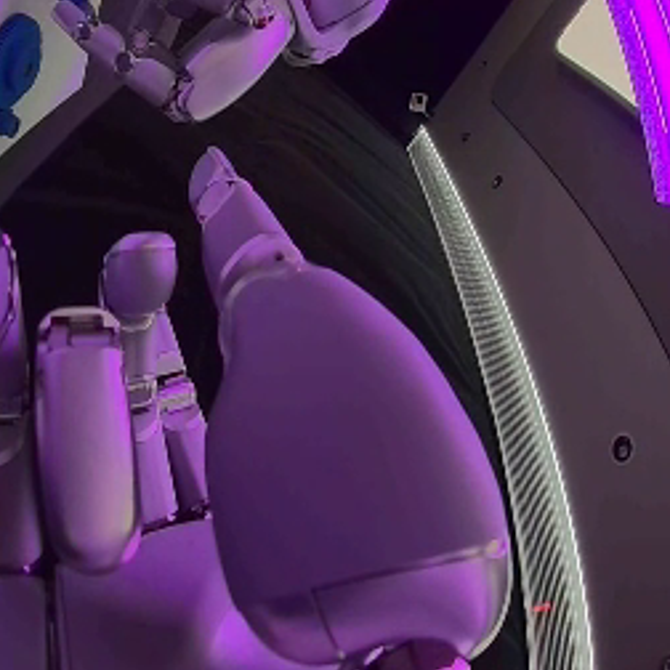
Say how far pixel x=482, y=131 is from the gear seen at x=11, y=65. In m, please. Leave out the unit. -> 3.13
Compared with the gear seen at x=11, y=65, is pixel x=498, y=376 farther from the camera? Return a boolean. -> true
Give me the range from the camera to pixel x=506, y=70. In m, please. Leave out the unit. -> 2.62
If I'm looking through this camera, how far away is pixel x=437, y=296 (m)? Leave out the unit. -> 2.03
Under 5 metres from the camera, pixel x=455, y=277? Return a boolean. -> true
